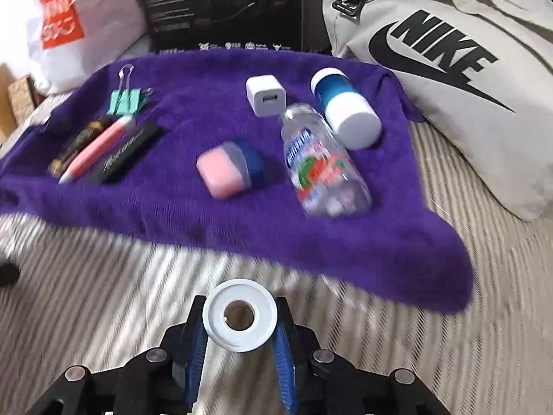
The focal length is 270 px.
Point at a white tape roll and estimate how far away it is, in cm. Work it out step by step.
Pixel: (240, 308)
Edges: (206, 298), (273, 331)
Span in the image = sqrt((273 - 206)^2 + (331 - 298)^2) = 75 px
Physical span ≈ 2.8 cm
Distance = focal length * physical span / span in the image = 270 * 2.8 / 75 = 10.1 cm
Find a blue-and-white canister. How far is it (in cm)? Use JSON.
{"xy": [355, 124], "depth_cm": 16.0}
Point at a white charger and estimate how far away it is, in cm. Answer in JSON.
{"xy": [265, 93], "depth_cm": 19.2}
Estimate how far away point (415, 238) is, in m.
0.101
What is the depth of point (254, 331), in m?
0.095
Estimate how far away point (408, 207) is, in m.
0.115
